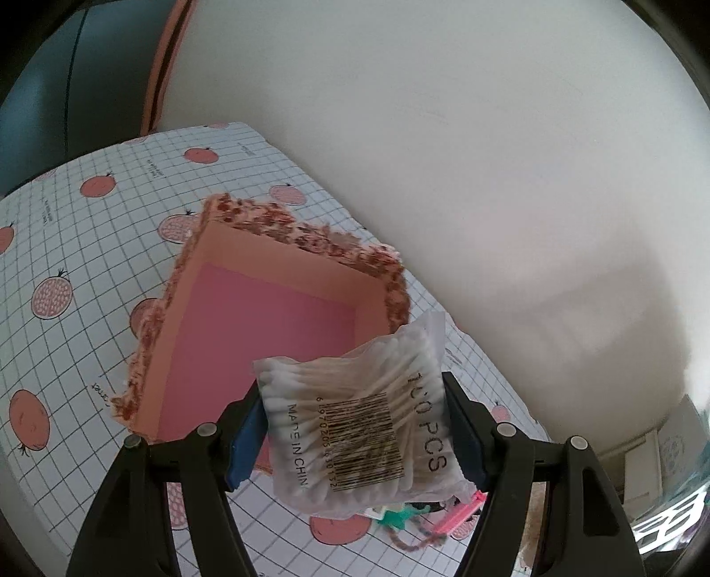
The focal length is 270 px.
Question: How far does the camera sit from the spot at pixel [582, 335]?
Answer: About 43.8 cm from the camera.

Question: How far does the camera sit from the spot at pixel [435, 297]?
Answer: About 57.6 cm from the camera.

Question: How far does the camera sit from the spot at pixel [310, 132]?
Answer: About 49.5 cm from the camera.

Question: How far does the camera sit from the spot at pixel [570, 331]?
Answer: About 45.1 cm from the camera.

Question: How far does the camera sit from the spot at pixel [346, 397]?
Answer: About 9.7 cm from the camera.

